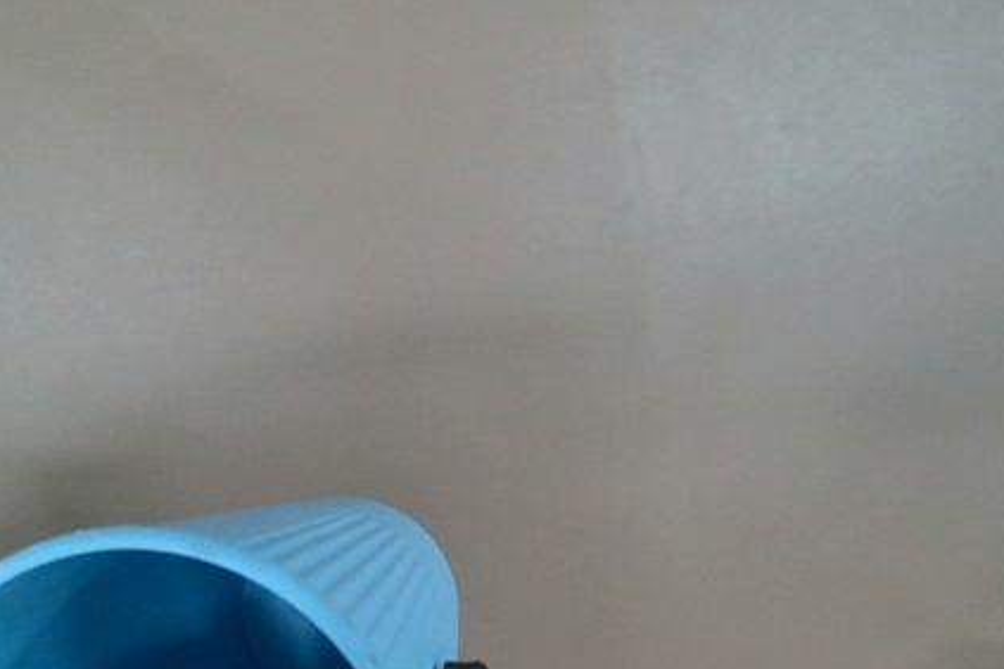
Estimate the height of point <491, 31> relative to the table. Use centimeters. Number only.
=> 0.0
